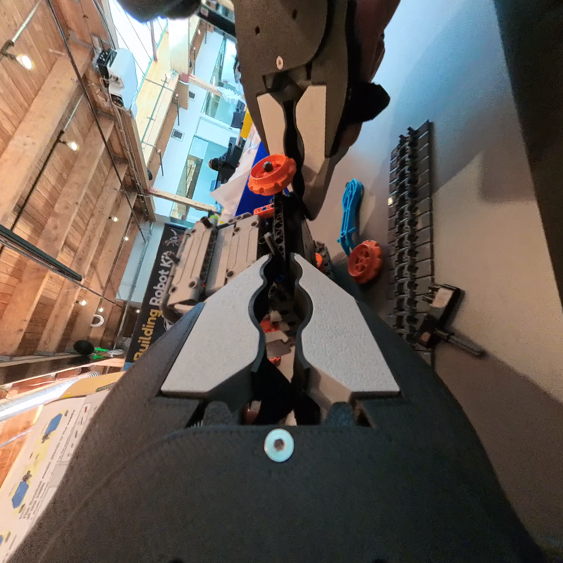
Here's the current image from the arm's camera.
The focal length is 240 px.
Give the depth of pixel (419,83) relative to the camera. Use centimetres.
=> 21.2
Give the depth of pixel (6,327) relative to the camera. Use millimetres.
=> 3419
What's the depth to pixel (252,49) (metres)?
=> 0.155
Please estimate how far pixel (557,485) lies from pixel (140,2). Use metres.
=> 0.240
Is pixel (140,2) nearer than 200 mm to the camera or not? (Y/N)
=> Y
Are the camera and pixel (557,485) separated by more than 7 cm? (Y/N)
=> Y
